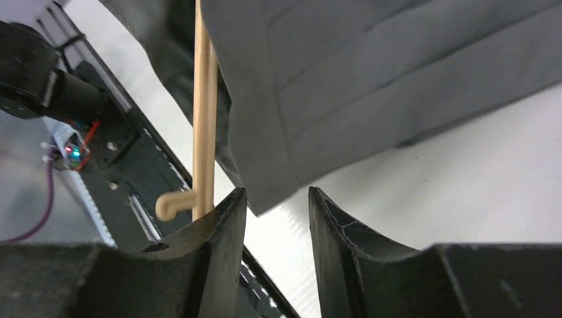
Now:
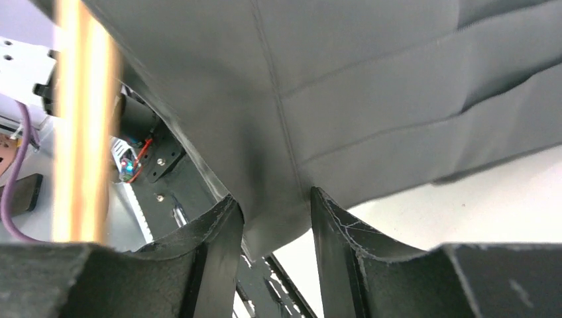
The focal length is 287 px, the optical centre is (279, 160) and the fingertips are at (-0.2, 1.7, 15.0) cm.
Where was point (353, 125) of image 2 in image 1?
[323, 103]
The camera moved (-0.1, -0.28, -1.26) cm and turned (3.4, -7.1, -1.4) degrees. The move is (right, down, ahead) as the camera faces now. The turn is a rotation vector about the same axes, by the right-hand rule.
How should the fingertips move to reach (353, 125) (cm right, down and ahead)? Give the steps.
In image 1: (323, 103)
Lens distortion: small
Without the rotation = (323, 103) rotated by (-3.4, 7.1, 1.4) degrees = (361, 121)
Shift in x = 361 - 353 = 8 px, too small to triangulate
Depth: about 14.3 cm
Right of the camera = (x - centre x) * depth / focal length = (353 - 279) * 14.3 / 287 = 3.7 cm
Down from the camera = (y - centre y) * depth / focal length = (125 - 160) * 14.3 / 287 = -1.7 cm
From the fingertips = (right, down, depth) - fingertips = (3.7, -1.7, 14.3) - (-0.2, 1.7, 15.0) = (3.9, -3.4, -0.7) cm
Between the fingers? no
